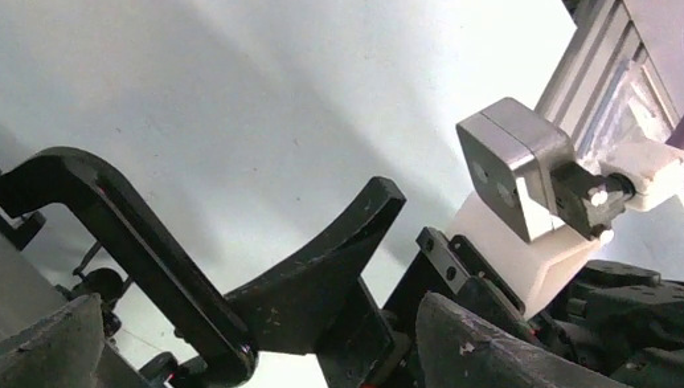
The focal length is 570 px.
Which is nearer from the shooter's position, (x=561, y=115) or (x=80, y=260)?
(x=80, y=260)

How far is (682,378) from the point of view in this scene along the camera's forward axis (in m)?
0.240

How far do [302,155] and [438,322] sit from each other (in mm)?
246

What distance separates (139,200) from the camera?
0.208m

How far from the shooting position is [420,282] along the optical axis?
263mm

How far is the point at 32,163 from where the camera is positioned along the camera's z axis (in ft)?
0.675

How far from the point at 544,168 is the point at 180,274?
0.140 m

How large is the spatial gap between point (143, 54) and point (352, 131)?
150mm

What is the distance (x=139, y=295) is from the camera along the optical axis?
11.78 inches

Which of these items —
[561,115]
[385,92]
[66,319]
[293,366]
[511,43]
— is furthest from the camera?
[561,115]

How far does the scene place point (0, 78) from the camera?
25.3cm

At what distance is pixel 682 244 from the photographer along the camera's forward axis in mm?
693

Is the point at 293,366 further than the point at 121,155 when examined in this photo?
Yes

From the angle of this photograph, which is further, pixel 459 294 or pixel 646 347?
pixel 646 347

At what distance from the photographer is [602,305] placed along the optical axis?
30.6cm

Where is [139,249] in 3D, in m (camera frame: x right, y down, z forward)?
(-0.078, 0.021, 0.211)

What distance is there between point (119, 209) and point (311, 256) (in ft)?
0.317

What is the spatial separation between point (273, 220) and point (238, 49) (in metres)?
0.104

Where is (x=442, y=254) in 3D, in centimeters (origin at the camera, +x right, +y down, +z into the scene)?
(4.2, 2.6, 24.9)

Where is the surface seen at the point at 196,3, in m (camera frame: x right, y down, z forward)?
(-0.082, -0.106, 0.316)

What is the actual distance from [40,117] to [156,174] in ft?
0.217

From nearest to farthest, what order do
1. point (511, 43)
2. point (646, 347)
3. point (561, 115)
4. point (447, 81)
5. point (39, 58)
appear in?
1. point (39, 58)
2. point (646, 347)
3. point (447, 81)
4. point (511, 43)
5. point (561, 115)

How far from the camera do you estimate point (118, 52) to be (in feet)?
0.946
